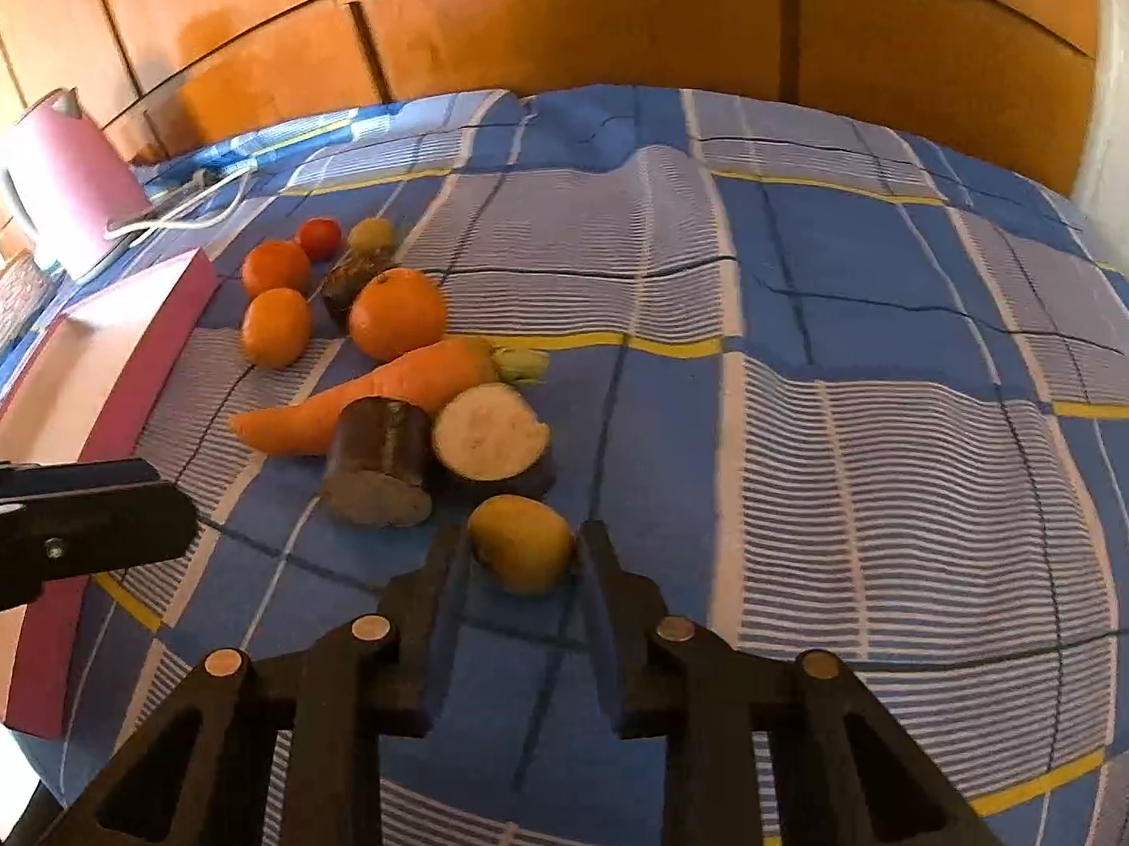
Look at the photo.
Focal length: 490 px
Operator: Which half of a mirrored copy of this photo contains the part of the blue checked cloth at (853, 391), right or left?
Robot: Left
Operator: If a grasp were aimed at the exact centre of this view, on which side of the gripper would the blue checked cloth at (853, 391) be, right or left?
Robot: Right
